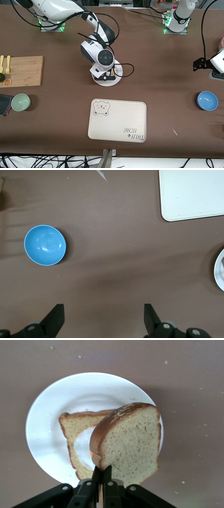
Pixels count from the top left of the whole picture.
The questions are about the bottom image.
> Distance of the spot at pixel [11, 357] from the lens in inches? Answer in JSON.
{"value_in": 7.7}
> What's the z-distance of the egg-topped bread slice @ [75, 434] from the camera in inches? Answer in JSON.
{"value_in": 9.0}
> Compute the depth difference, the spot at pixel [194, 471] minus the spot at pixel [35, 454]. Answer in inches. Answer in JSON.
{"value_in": 3.4}
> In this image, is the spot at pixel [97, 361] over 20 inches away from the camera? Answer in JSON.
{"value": false}
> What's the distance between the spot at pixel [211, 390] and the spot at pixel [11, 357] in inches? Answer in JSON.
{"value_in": 12.8}
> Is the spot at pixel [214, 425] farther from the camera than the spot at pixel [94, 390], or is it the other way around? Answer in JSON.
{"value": "spot at pixel [214, 425]"}
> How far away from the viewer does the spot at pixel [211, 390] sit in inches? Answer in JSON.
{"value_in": 9.3}
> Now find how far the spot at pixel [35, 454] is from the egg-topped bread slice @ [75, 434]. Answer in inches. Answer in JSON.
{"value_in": 3.0}
